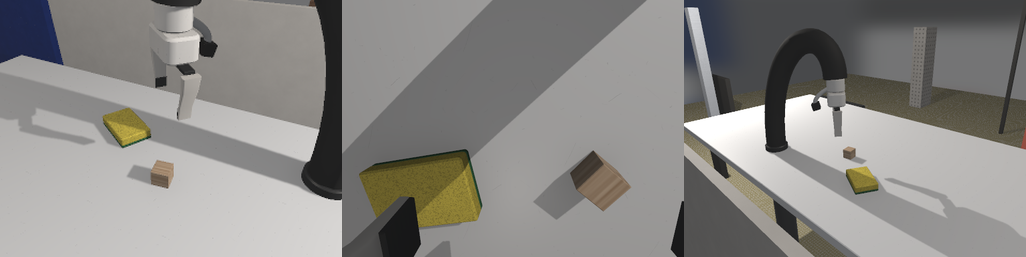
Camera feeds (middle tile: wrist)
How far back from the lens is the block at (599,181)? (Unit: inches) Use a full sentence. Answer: The depth of the block at (599,181) is 7.5 in.
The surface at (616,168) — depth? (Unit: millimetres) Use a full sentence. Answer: Relative to the camera, the surface at (616,168) sits at a depth of 223 mm.
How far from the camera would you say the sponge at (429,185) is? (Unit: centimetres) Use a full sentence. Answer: The sponge at (429,185) has a depth from the camera of 21.7 cm.
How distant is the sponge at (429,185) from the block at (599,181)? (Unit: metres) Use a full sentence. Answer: The direct distance between the block at (599,181) and the sponge at (429,185) works out to 0.164 m.
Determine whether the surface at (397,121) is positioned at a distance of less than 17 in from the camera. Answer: Yep
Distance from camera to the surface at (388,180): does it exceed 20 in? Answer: Nope
